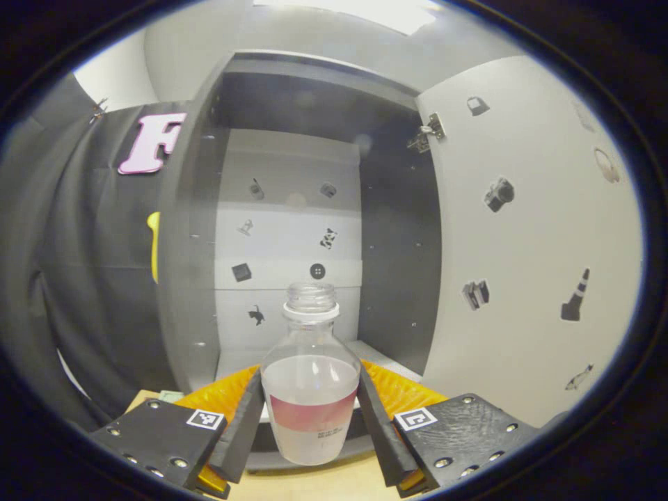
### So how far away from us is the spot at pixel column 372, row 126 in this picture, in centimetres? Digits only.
48.4

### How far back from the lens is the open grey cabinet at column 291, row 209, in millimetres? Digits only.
552

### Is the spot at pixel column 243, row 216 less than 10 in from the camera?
No.

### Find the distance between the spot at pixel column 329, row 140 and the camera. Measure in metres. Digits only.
0.607

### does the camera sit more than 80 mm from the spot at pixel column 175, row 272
Yes.

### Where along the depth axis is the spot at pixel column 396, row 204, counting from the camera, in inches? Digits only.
18.9

